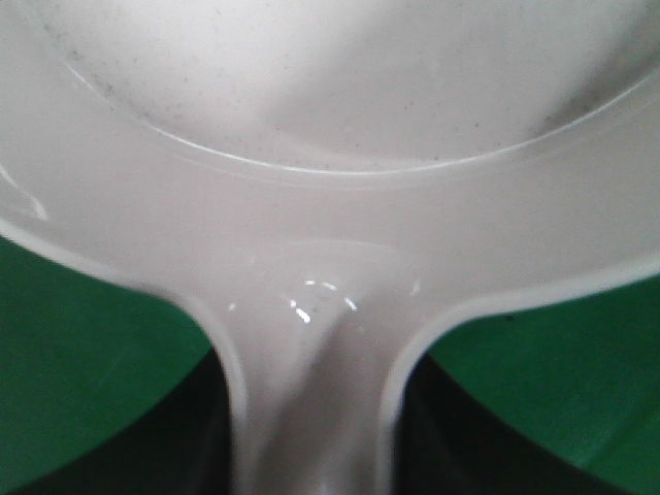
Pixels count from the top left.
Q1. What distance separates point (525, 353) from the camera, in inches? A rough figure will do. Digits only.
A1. 7

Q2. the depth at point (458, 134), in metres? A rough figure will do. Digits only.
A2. 0.13

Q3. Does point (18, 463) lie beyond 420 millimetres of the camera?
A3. no

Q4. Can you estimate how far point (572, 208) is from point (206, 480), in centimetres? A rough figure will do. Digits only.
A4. 9

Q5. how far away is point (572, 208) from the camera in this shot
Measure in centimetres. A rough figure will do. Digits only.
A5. 11

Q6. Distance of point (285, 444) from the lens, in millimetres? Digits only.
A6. 88

